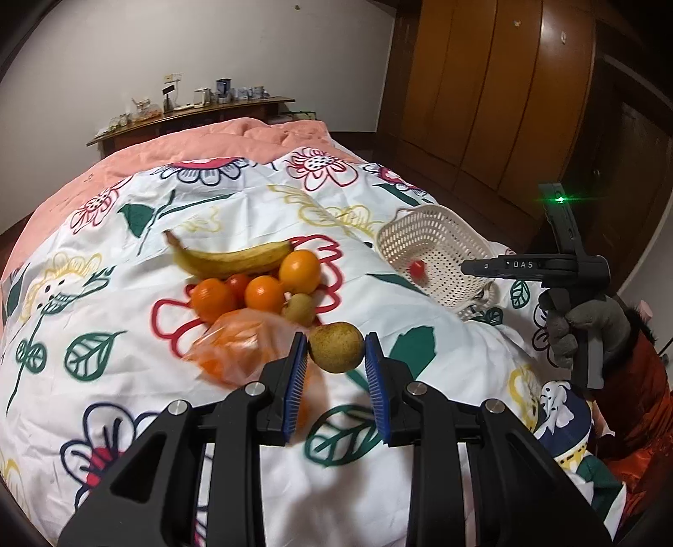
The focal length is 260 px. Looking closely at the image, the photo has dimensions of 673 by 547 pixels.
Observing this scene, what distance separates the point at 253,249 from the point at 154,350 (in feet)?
0.445

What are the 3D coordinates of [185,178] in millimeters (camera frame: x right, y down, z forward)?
(-279, -184, 406)

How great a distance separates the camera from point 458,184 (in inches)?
72.55

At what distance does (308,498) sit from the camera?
0.109 metres

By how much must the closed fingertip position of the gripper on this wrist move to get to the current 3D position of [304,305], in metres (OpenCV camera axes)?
(-0.023, -0.011, 0.077)

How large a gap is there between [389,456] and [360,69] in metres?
3.642

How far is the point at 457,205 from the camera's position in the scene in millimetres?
1936

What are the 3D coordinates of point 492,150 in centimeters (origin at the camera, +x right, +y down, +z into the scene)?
(114.0, -90.4, 144.6)

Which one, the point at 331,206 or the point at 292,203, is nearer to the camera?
the point at 292,203

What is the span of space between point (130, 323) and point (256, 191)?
265mm

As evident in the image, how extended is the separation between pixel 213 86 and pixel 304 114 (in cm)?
113.0

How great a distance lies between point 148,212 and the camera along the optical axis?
0.376m

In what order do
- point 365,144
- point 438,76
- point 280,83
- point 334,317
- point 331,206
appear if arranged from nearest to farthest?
point 334,317 → point 331,206 → point 438,76 → point 280,83 → point 365,144

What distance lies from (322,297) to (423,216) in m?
0.261

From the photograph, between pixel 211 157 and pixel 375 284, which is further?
pixel 211 157

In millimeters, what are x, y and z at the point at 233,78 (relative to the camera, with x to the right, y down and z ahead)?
(-1043, -2050, 1953)

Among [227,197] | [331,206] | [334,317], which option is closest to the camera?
[334,317]

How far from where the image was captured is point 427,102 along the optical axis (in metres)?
1.759

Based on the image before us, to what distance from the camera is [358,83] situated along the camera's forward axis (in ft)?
8.680

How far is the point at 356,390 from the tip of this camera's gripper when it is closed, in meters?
0.062

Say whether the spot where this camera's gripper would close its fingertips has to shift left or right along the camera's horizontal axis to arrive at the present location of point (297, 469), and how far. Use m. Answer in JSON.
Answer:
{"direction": "left", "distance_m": 0.022}

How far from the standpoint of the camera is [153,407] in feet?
0.423

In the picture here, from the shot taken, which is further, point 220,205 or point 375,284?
point 220,205

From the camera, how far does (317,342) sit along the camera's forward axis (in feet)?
0.396

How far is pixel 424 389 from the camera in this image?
7.7 centimetres

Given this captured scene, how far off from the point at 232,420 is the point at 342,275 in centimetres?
19.2

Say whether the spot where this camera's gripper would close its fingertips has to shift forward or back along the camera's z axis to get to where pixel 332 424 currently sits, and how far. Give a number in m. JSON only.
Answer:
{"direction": "forward", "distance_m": 0.023}
